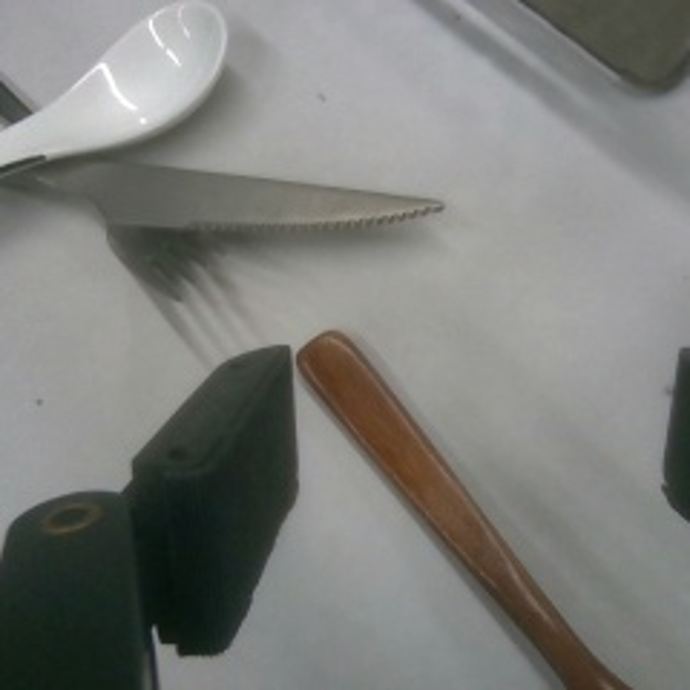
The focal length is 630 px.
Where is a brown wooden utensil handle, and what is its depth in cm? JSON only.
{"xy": [337, 372], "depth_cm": 16.4}
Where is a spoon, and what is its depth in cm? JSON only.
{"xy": [153, 79], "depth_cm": 19.2}
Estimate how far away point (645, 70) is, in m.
0.183
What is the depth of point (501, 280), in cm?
17.5
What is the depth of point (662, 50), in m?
0.174
